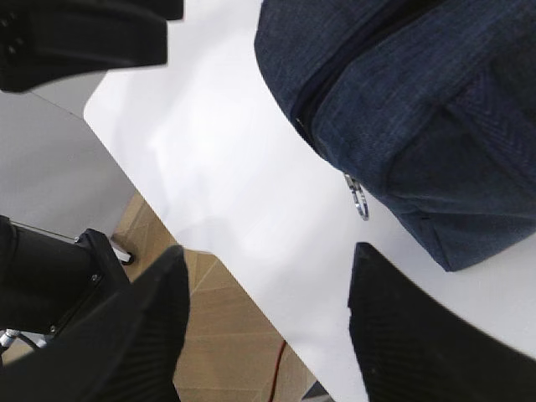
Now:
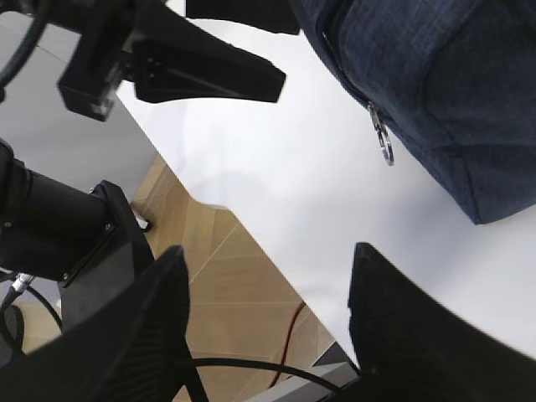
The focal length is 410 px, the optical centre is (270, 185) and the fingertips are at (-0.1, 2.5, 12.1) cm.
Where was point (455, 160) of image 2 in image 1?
[422, 222]
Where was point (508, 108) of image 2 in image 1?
[461, 194]
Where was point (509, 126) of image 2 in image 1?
[464, 204]
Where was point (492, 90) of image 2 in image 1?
[445, 183]
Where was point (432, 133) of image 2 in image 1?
[399, 206]
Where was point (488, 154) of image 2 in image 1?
[450, 219]
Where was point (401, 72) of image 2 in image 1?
[367, 167]
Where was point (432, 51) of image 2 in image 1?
[391, 155]
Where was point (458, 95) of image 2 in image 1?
[417, 186]
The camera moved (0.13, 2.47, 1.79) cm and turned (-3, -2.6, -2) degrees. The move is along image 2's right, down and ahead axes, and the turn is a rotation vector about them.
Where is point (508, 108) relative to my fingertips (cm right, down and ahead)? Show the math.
In image 1: (461, 194)
Lens distortion: small
Corrected for the turn = (461, 194) rotated by (3, 2.6, 2) degrees = (484, 180)
Parallax in y = 180 - 108 = 72 px
Pixels from centre = 180 - 185 = -5 px
Depth = (focal length * move down - pixels from centre * move ahead) / parallax = (410 * 2.47 - (-5) * 1.79) / 72 = (1012.7 - (-8.95)) / 72 = 1021.65 / 72 = 14.2 cm
Right of the camera = (x - centre x) * depth / focal length = (508 - 270) * 14.2 / 410 = 8.2 cm
Down from the camera = (y - centre y) * depth / focal length = (108 - 185) * 14.2 / 410 = -2.7 cm
Offset = (right, down, depth) - fingertips = (8.2, -2.7, 14.2) - (-0.1, 2.5, 12.1) = (8.3, -5.2, 2.1) cm
Would closing now pinch that exact spot? no
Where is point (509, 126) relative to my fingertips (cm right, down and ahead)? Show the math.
In image 1: (464, 204)
Lens distortion: small
Corrected for the turn = (464, 204) rotated by (3, 2.6, 2) degrees = (487, 190)
Parallax in y = 190 - 126 = 64 px
Pixels from centre = 190 - 185 = 5 px
Depth = (focal length * move down - pixels from centre * move ahead) / parallax = (410 * 2.47 - 5 * 1.79) / 64 = (1012.7 - 8.95) / 64 = 1003.75 / 64 = 15.7 cm
Right of the camera = (x - centre x) * depth / focal length = (509 - 270) * 15.7 / 410 = 9.2 cm
Down from the camera = (y - centre y) * depth / focal length = (126 - 185) * 15.7 / 410 = -2.3 cm
Offset = (right, down, depth) - fingertips = (9.2, -2.3, 15.7) - (-0.1, 2.5, 12.1) = (9.3, -4.8, 3.6) cm
Would closing now pinch that exact spot? no
